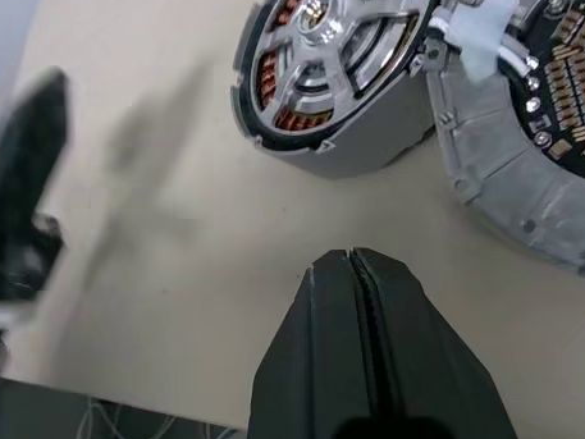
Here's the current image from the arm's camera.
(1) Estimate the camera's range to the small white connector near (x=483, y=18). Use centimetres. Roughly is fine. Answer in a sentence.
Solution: The z-distance from the camera to the small white connector near (x=483, y=18) is 12 cm.
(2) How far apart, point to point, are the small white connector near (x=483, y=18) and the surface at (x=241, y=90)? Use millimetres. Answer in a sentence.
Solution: As the crow flies, the small white connector near (x=483, y=18) to the surface at (x=241, y=90) is 93 mm.
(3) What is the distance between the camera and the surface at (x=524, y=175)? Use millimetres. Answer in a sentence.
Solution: The z-distance from the camera to the surface at (x=524, y=175) is 112 mm.
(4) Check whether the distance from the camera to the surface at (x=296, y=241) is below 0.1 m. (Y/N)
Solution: N.
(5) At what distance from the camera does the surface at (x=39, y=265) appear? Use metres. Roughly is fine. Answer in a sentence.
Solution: From where the picture was taken, the surface at (x=39, y=265) is about 0.25 m away.
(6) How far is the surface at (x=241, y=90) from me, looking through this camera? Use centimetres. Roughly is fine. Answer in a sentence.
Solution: The surface at (x=241, y=90) appears at a camera distance of 19 cm.
